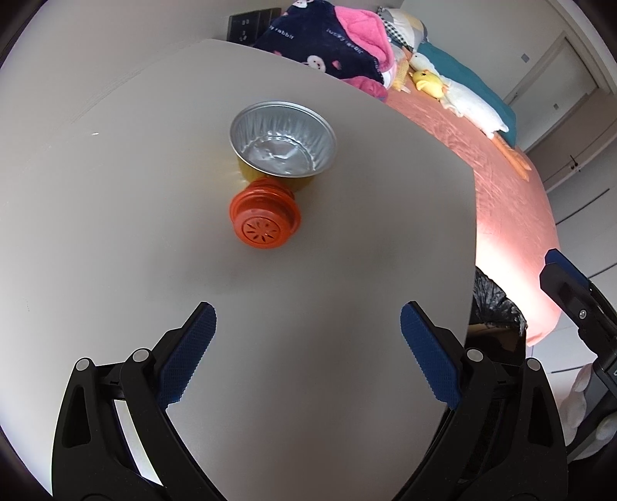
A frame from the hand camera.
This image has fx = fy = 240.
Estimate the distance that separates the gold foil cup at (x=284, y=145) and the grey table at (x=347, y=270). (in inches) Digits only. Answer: 4.7
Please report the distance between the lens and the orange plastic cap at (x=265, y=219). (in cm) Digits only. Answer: 13.0
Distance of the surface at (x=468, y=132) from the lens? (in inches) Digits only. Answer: 39.1
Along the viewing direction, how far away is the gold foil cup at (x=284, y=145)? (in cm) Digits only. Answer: 19.7
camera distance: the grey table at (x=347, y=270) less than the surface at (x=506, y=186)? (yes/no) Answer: Yes.
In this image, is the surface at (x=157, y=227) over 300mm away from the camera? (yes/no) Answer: No.
